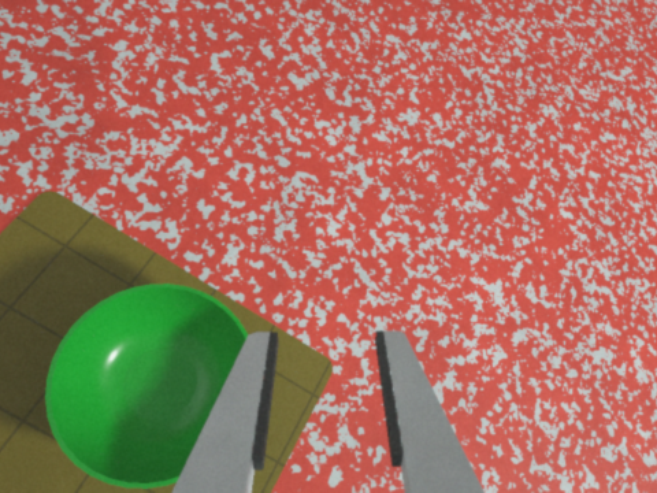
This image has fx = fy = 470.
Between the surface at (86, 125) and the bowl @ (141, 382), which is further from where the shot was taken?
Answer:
The surface at (86, 125)
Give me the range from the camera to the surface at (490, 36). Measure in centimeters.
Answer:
59.8 cm
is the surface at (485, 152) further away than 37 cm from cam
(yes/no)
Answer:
Yes
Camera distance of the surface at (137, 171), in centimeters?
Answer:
41.2 cm
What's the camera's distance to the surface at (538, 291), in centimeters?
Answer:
49.4 cm
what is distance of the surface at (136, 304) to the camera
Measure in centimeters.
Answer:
34.8 cm
